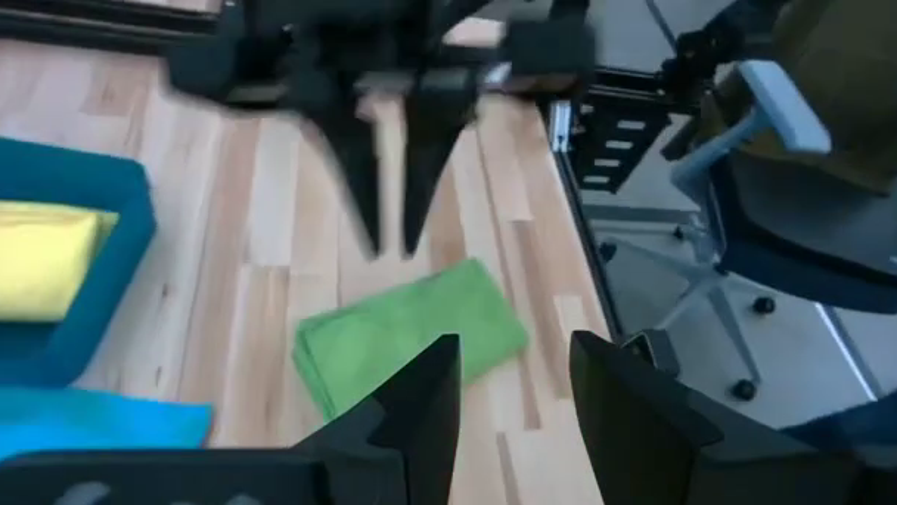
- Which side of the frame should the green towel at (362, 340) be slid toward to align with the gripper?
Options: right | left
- right
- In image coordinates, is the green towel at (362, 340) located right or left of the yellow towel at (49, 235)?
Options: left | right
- right
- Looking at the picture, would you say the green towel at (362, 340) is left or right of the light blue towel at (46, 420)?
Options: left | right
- right
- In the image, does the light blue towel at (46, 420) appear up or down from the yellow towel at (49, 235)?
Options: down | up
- down
